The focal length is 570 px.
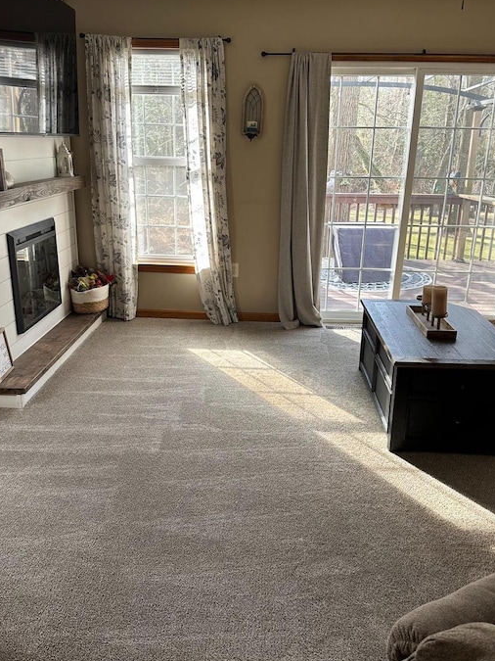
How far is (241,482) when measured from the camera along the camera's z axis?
2749mm

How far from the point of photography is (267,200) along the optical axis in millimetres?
4850

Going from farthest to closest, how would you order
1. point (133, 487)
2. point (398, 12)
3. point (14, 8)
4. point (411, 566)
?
point (398, 12)
point (14, 8)
point (133, 487)
point (411, 566)

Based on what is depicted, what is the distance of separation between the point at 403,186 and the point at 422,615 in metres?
4.11

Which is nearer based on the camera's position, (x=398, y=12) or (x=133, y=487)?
(x=133, y=487)

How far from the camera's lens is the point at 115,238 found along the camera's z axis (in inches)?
192

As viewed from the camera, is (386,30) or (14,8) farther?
(386,30)

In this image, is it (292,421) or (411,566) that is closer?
(411,566)

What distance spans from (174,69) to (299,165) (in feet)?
4.18

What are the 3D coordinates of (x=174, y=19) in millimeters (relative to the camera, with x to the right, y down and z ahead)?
(-571, -2434, 4499)

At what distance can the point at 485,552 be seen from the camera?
7.55 ft

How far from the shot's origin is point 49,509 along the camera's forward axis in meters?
2.51

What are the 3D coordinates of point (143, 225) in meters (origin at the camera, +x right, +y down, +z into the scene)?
(-0.92, -0.93, 5.09)

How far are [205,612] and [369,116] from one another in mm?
4034

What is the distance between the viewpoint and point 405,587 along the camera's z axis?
2.11m

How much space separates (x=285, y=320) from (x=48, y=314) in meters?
1.96

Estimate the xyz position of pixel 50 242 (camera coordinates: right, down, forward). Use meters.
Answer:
(-1.50, -0.67, 4.36)

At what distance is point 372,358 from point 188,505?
169cm

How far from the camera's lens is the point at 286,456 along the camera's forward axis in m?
2.98

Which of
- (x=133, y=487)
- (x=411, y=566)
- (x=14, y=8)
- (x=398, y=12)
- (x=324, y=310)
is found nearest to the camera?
(x=411, y=566)

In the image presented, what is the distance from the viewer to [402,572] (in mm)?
2183

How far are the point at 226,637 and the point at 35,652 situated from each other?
0.60 metres

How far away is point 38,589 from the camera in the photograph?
2.06 metres
